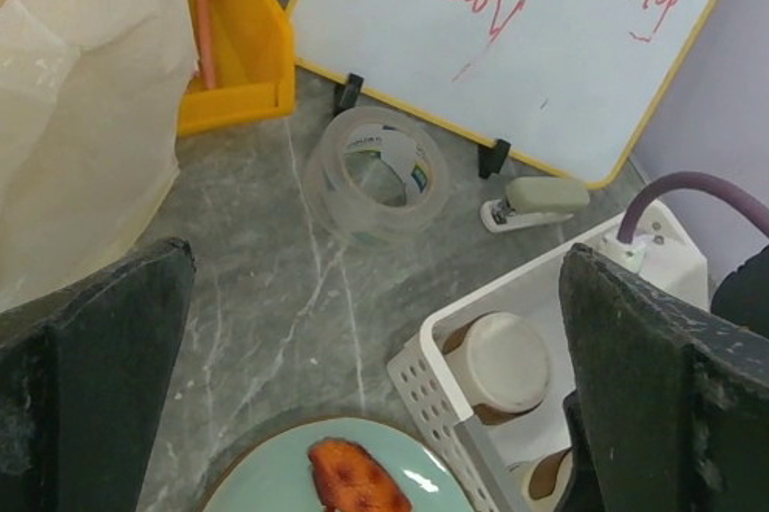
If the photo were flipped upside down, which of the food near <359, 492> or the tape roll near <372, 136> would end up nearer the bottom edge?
the tape roll

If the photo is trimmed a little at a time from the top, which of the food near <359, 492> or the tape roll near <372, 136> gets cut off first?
the tape roll

